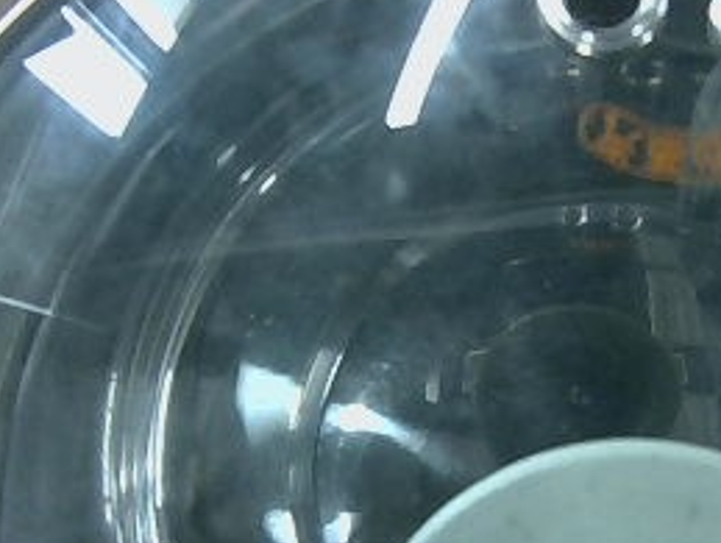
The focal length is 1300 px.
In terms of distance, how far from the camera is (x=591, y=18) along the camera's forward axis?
19.3cm

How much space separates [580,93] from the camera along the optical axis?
197mm

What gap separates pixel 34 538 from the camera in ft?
0.678

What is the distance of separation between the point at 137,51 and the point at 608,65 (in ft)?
0.223

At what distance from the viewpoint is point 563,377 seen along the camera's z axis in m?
0.201

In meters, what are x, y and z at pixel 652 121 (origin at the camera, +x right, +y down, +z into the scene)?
(0.044, -0.023, 0.196)

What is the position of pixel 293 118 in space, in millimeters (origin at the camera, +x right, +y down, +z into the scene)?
(-10, -23, 203)

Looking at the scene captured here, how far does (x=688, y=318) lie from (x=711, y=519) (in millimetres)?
59

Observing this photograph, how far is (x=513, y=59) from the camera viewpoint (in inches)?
7.78

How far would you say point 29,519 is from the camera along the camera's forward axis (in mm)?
206

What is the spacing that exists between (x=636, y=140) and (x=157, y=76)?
7.1 cm

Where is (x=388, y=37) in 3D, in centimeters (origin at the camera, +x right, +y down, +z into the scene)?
(0.4, -3.5, 19.8)

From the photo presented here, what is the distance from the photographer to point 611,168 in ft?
0.655

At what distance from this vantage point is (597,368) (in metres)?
0.201

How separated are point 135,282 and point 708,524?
9.9 cm

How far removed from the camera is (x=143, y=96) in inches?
7.69
